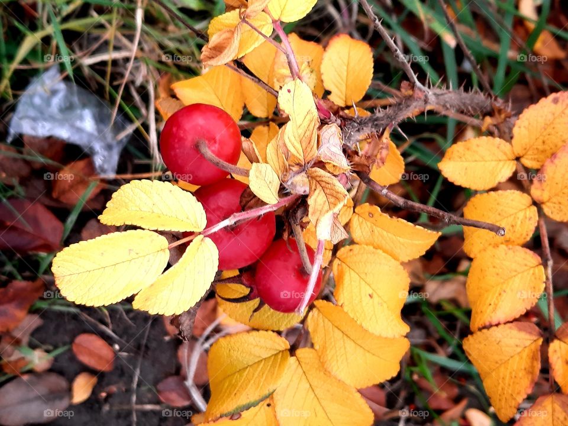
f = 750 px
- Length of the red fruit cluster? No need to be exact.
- 7 cm
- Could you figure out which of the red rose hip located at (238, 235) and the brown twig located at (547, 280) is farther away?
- the brown twig
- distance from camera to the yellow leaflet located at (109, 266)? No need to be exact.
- 20 cm
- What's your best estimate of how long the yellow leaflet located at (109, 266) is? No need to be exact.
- 3 cm
